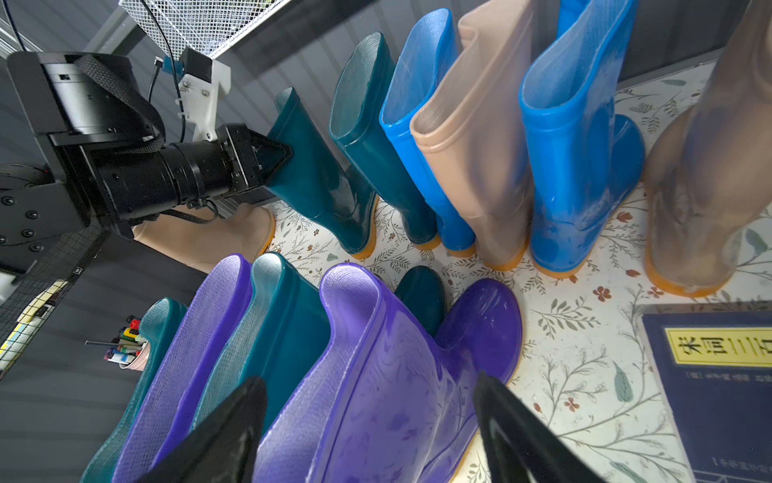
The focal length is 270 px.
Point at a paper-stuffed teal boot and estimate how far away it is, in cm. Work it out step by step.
Location: (331, 195)
Opposite edges: (272, 127), (371, 253)
Size in the image = √((371 - 272)² + (253 - 127)²) = 160 px
Actual size ≈ 26.6 cm
Distance from the camera = focal length · actual size / size in the image = 270 · 26.6 / 160 = 44.9 cm
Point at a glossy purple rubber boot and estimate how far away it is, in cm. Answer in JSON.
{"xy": [376, 418], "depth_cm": 15.0}
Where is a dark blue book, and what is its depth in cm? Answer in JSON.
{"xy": [692, 364], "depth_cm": 25.1}
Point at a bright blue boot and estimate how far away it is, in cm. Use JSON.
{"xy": [585, 146], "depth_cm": 18.4}
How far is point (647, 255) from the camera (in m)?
0.304
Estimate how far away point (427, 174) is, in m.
0.272
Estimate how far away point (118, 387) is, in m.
0.637
